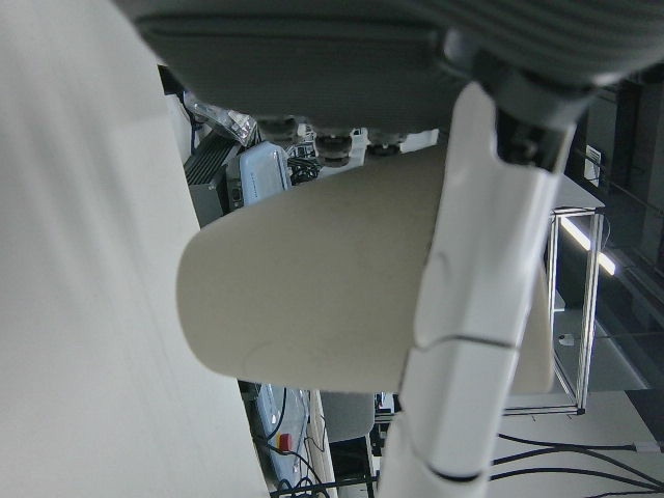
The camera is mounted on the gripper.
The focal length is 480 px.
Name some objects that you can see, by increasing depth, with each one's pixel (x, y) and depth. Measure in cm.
1. clear plastic bag: [239, 127], 64.5 cm
2. red emergency stop button: [285, 443], 79.7 cm

